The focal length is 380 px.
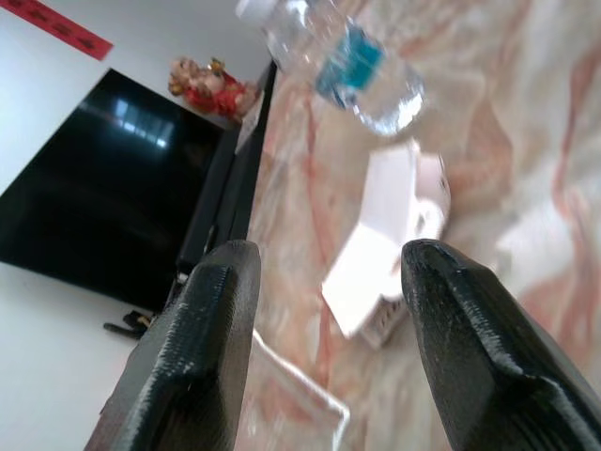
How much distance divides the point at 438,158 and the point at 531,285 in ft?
0.271

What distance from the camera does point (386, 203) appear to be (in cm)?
22.7

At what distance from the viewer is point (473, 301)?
0.067 metres

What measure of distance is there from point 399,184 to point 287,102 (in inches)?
18.59

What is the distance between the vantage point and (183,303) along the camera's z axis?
6.5cm

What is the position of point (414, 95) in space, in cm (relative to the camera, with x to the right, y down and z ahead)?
(7.9, -9.4, 27.2)

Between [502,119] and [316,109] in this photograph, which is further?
[316,109]

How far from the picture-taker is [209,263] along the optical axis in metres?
0.077

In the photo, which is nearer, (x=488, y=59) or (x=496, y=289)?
(x=496, y=289)

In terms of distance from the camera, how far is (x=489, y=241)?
0.586 ft

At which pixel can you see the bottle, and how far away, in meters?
(343, 61), 0.246 meters

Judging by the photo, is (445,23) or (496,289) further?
(445,23)

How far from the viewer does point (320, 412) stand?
0.742 feet

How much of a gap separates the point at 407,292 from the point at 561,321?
2.94 inches

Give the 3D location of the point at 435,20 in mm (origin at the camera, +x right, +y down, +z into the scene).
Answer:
(109, -171, 314)

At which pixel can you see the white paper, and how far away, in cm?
(390, 249), 21.1 cm

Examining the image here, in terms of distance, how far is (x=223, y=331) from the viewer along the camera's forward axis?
0.062 meters

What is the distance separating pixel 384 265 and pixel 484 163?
75 millimetres

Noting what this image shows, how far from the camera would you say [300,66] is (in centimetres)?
25.2
